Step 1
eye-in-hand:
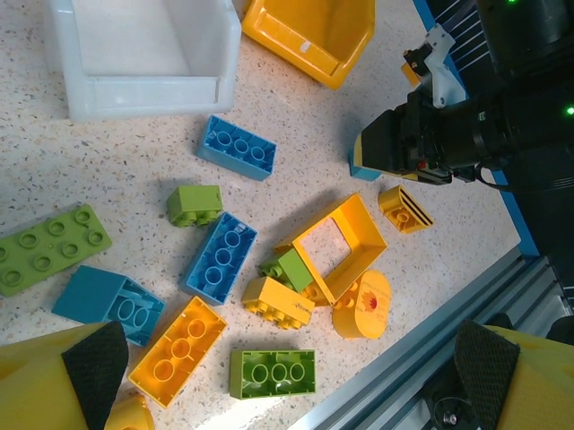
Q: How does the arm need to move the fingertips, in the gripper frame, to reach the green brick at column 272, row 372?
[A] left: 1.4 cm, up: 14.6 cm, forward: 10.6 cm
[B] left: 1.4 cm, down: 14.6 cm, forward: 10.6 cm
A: B
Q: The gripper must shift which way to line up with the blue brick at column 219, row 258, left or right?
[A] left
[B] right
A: A
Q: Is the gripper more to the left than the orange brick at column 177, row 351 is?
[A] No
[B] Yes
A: A
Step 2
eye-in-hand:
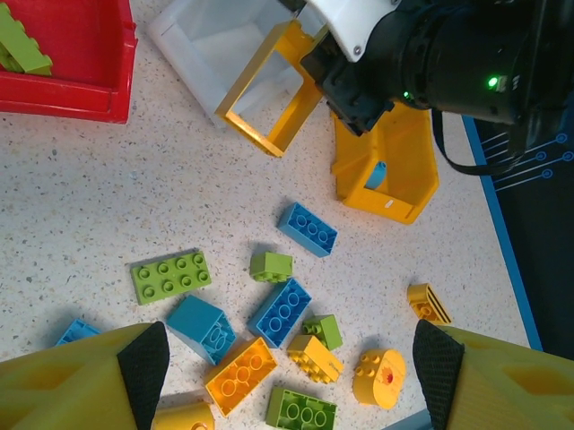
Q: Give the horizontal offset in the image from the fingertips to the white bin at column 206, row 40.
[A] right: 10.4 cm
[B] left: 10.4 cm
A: B
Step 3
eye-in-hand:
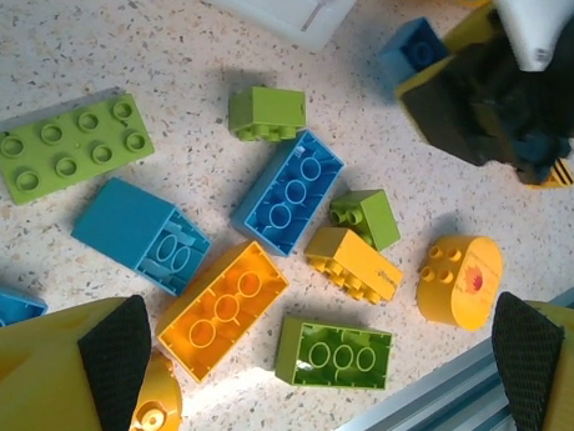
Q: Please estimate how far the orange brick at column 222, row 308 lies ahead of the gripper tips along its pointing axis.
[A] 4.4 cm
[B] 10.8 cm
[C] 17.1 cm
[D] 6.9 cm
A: B
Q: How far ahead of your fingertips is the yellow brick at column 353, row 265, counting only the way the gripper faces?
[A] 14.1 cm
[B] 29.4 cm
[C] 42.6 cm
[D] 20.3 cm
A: A
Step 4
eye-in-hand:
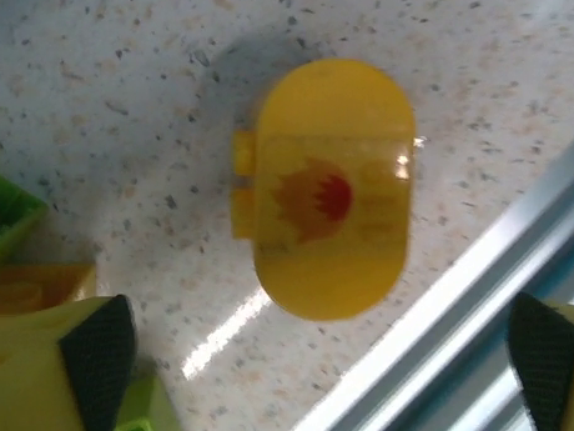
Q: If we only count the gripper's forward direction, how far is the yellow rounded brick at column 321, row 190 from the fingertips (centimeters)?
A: 2.8 cm.
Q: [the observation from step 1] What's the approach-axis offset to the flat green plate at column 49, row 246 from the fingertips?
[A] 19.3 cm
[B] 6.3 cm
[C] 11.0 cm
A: C
